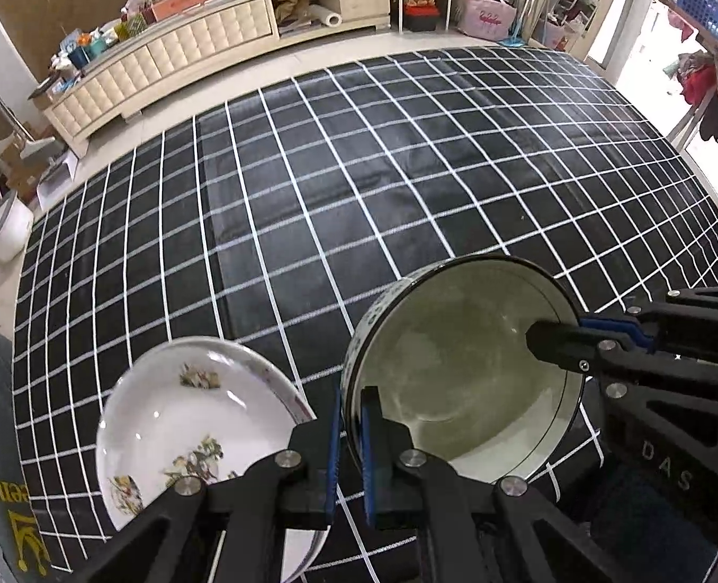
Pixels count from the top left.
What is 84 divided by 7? 84 divided by 7 is 12.
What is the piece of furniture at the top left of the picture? It is a long, low cream cabinet with a padded-looking front and assorted items on top.
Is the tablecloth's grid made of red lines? No, the lines are white.
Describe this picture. Black gripper jaws hold a bowl tilted on its side over a black table covering with a white grid, next to a white dish with a floral pattern, with a cream cabinet in the background.
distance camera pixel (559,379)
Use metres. 0.125 m
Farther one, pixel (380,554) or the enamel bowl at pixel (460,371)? Pixel (380,554)
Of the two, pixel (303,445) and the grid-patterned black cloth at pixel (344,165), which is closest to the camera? Pixel (303,445)
